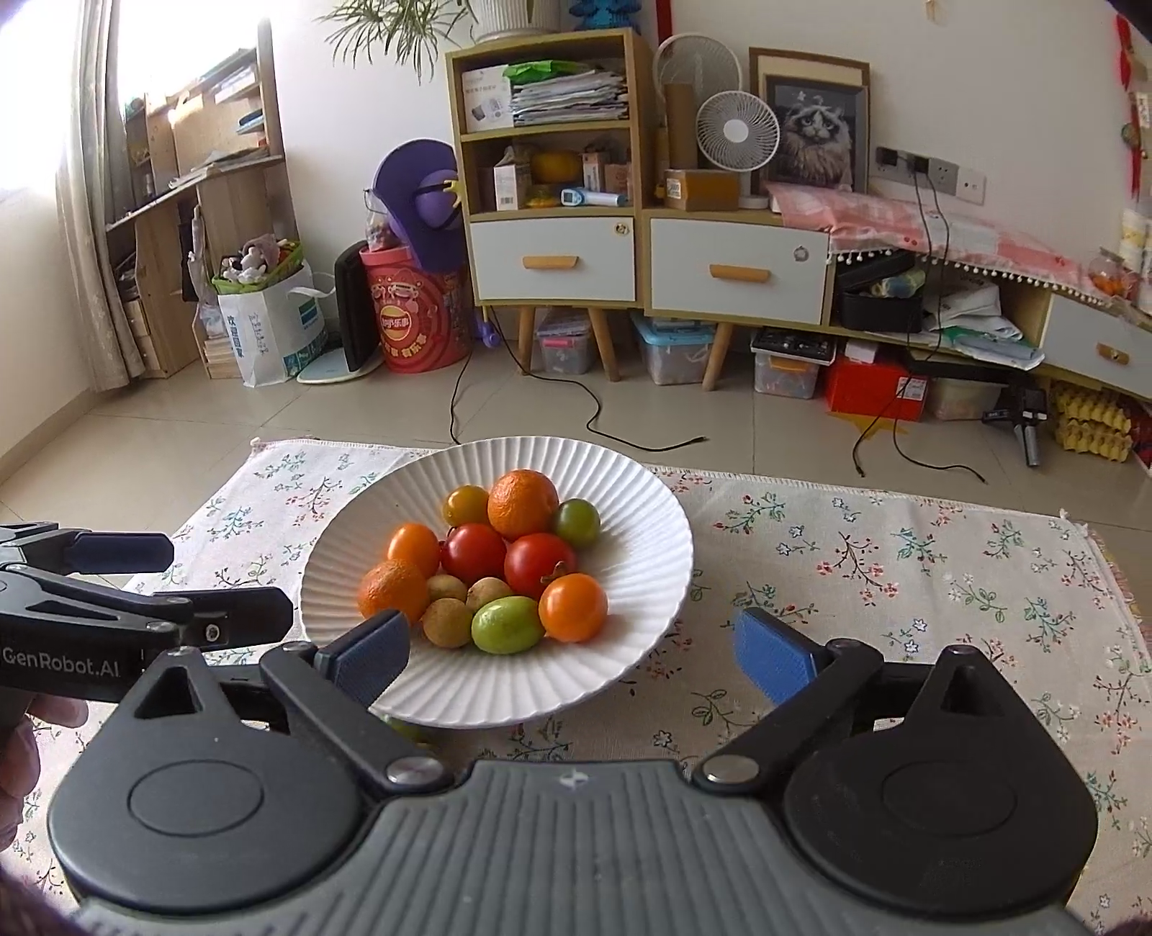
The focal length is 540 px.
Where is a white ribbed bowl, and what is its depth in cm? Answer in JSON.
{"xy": [641, 557], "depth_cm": 27.0}
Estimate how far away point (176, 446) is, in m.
1.20
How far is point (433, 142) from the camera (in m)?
1.08
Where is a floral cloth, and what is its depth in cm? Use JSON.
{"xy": [914, 577], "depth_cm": 27.8}
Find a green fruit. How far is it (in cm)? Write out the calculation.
Location: (505, 625)
Opposite edges: (499, 599), (512, 653)
Apparent size = √((512 - 499)² + (653 - 599)²) = 56 px
True size ≈ 2.6 cm
Distance from the camera = focal length · true size / apparent size = 540 · 2.6 / 56 = 25.1 cm
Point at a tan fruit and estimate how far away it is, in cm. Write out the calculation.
Location: (446, 622)
Opposite edges: (446, 597), (446, 648)
Apparent size = 648 - 597 = 51 px
True size ≈ 2.4 cm
Distance from the camera = focal length · true size / apparent size = 540 · 2.4 / 51 = 25.4 cm
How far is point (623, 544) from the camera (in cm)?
28.5
